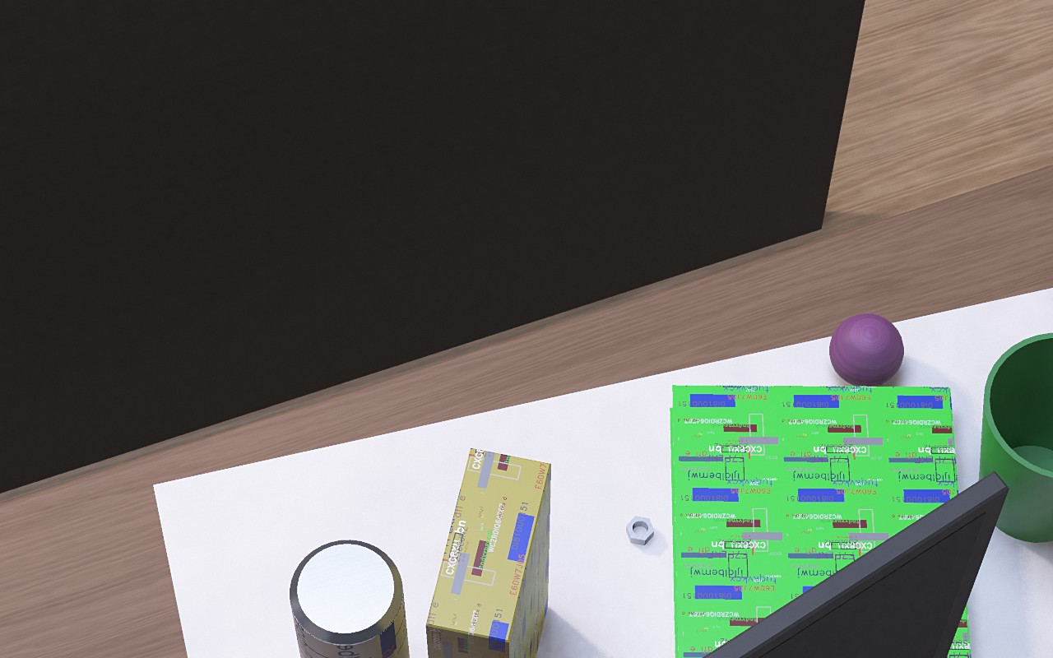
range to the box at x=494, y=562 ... 1.23m
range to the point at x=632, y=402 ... 1.46m
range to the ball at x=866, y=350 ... 1.43m
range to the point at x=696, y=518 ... 1.40m
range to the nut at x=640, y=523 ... 1.42m
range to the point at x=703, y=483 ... 1.41m
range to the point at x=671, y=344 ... 1.48m
